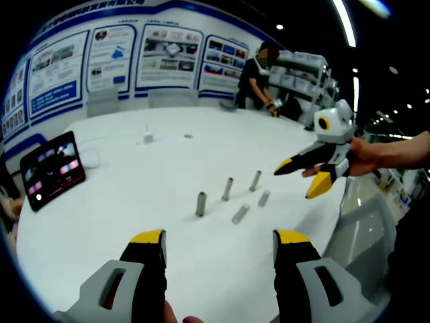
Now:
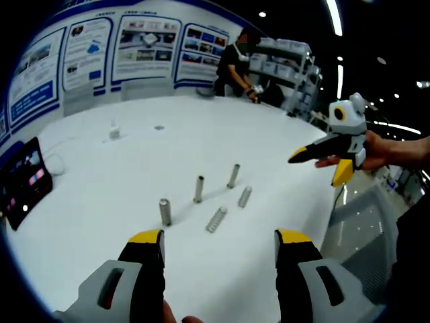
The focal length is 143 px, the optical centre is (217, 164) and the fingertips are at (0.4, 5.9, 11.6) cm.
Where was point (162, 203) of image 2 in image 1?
[200, 196]
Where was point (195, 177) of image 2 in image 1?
[226, 178]
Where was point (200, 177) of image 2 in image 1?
[230, 178]
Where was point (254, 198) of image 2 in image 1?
[272, 200]
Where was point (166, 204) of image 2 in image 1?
[203, 197]
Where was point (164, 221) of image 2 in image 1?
[198, 212]
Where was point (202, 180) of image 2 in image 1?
[232, 181]
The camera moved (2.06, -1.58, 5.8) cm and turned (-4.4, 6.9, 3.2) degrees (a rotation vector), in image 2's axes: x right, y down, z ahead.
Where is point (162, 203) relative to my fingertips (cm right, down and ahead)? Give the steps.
Match in image 1: (200, 196)
Lens distortion: too large to triangulate
Estimated depth ≈ 17.6 cm
Right of the camera ≈ -7.4 cm
Down from the camera ≈ 5.2 cm
From the fingertips = (right, down, depth) − fingertips = (-7.4, 5.2, 17.6) − (0.4, 5.9, 11.6) = (-7.8, -0.7, 6.0) cm
If I closed now, would that point be between the fingertips? no
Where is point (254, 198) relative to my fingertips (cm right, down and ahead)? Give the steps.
Match in image 1: (272, 200)
Lens distortion: too large to triangulate
Estimated depth ≈ 29.2 cm
Right of the camera ≈ 8.1 cm
Down from the camera ≈ 7.3 cm
From the fingertips = (right, down, depth) − fingertips = (8.1, 7.3, 29.2) − (0.4, 5.9, 11.6) = (7.7, 1.4, 17.6) cm
If I closed now, would that point be between the fingertips? no
